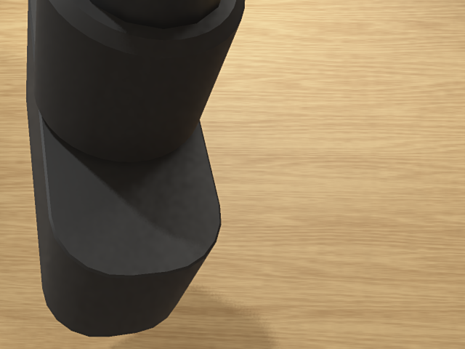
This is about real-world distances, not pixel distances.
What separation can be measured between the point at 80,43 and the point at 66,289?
0.079 m

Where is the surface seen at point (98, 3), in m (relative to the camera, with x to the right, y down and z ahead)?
(-0.031, -0.040, 0.147)

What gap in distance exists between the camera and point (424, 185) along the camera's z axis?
415 mm

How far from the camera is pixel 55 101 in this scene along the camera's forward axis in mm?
174

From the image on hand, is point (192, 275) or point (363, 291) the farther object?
point (363, 291)

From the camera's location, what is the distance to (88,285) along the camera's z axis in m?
0.180

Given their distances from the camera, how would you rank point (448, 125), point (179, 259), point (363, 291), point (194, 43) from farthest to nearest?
point (448, 125)
point (363, 291)
point (179, 259)
point (194, 43)

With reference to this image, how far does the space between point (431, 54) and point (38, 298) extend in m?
0.316

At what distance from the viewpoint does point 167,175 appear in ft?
0.633

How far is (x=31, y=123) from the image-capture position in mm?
231

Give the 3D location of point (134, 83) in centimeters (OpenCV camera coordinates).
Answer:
(-2.5, -2.3, 15.6)

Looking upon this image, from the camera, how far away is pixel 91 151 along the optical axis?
18.4 centimetres

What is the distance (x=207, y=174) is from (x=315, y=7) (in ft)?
0.971

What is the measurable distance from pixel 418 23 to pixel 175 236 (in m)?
0.330

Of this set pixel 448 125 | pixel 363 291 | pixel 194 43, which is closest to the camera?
pixel 194 43

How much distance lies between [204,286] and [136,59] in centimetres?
27.7

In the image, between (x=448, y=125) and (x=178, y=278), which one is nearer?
(x=178, y=278)

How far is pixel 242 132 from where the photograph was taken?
0.435 meters

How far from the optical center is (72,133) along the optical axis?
0.180m

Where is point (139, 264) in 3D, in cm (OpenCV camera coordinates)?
(-2.6, 2.5, 17.6)

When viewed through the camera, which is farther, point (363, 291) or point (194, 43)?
point (363, 291)

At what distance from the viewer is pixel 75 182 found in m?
0.183

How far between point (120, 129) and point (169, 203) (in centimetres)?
2.9
